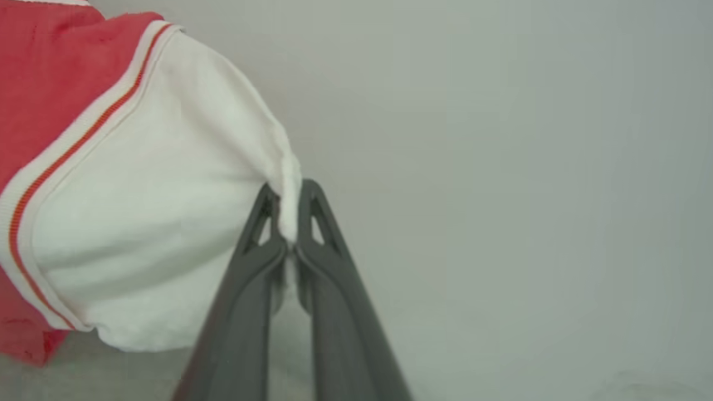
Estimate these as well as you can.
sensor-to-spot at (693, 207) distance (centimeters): 34.5
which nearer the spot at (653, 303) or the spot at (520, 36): spot at (520, 36)
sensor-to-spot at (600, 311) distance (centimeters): 40.0
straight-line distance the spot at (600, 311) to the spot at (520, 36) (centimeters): 26.0
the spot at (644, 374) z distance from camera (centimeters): 42.8
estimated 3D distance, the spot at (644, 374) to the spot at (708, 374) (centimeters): 8.3
